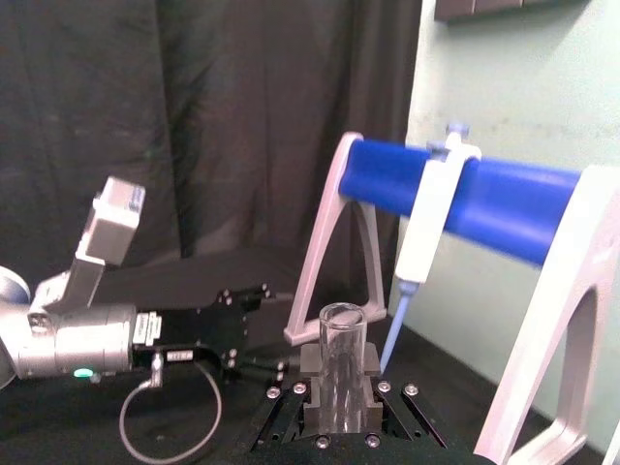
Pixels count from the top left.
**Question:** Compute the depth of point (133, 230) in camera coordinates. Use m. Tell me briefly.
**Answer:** Looking through the camera, point (133, 230) is about 0.238 m away.

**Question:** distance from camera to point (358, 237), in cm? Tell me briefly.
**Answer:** Point (358, 237) lies at roughly 91.9 cm from the camera.

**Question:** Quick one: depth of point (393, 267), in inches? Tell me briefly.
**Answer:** Point (393, 267) has a depth from the camera of 37.5 in.

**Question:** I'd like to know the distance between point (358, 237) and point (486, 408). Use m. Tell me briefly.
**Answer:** The distance separating point (358, 237) and point (486, 408) is roughly 0.528 m.

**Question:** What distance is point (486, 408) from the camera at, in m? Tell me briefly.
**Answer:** Point (486, 408) lies at roughly 0.434 m from the camera.

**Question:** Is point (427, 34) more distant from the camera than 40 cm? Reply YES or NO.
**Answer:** YES.

